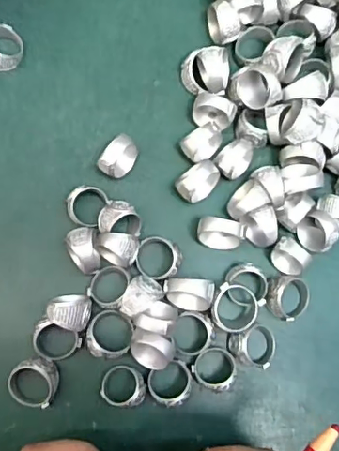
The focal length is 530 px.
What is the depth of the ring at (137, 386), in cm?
29.5
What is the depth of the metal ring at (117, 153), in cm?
31.0
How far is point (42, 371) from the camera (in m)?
0.28
